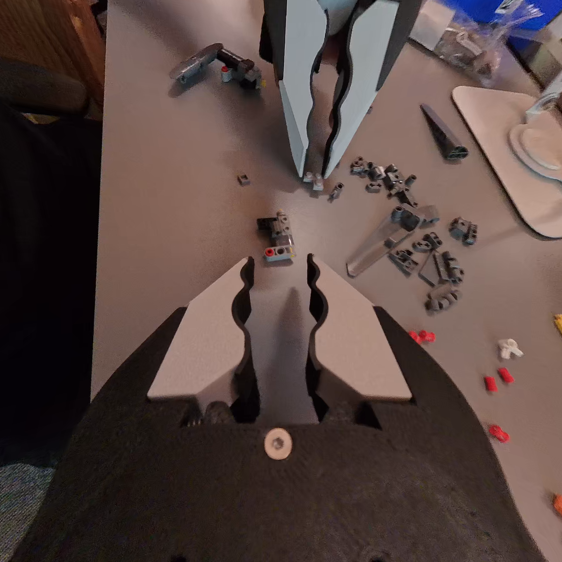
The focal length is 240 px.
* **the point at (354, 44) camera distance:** 14.8 cm
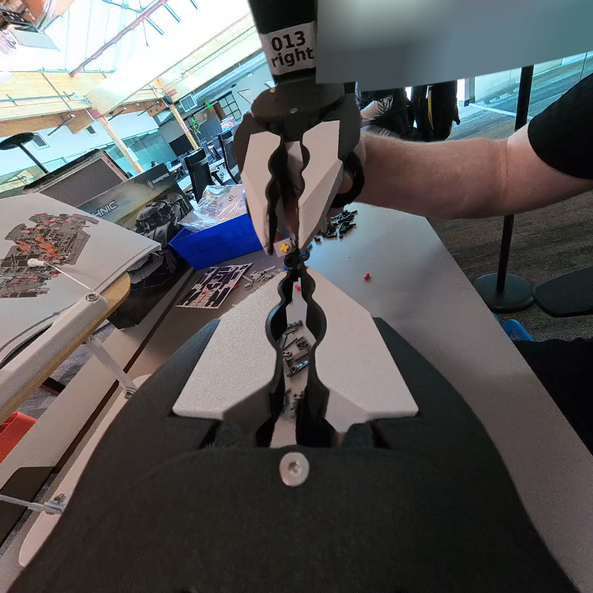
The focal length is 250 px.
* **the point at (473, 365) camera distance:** 24.0 cm
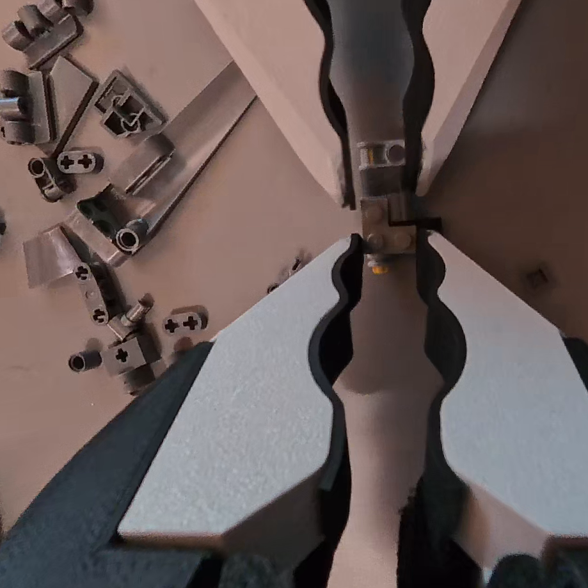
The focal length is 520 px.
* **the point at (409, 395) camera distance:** 16.5 cm
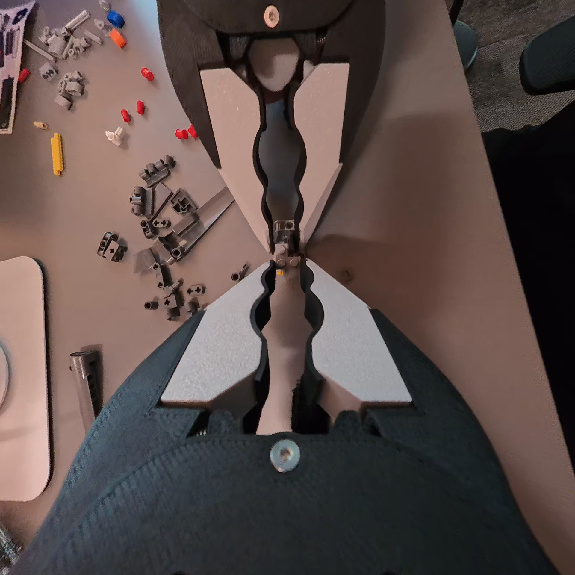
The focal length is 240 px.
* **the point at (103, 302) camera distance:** 21.9 cm
